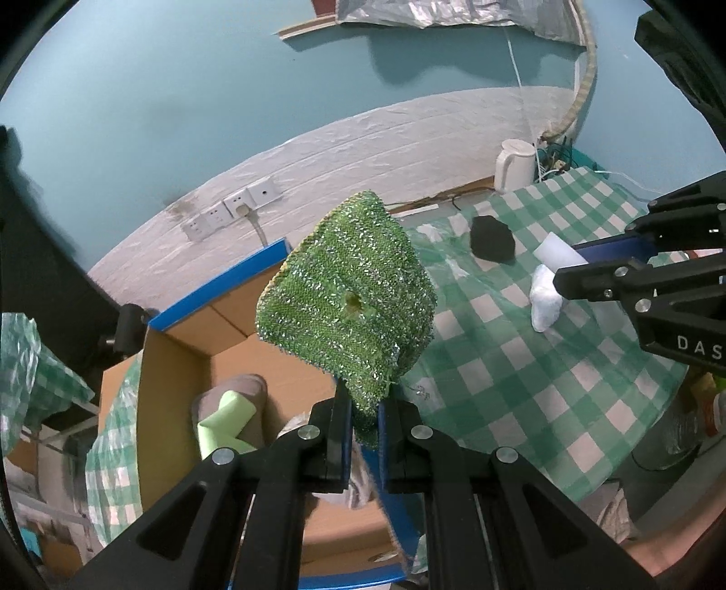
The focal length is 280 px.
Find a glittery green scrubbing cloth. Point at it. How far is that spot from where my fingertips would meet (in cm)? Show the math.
Where the fingertips would meet: at (360, 378), depth ≈ 13.1 cm
Glittery green scrubbing cloth: at (349, 304), depth ≈ 9.8 cm
Ahead = object depth - fingertip depth = 9.8 - 13.1 = -3.3 cm
Right of the fingertips ≈ -0.4 cm
Down from the fingertips ≈ -3.5 cm
Total distance = sqrt(ahead^2 + right^2 + down^2) = sqrt((-3.3)^2 + (-0.4)^2 + (-3.5)^2) = 4.8 cm
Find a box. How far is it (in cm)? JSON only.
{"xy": [205, 341], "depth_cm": 34.2}
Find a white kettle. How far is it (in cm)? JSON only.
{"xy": [515, 166], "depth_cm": 71.2}
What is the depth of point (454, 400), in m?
0.251
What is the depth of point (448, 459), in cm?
6.5
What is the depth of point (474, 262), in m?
0.351
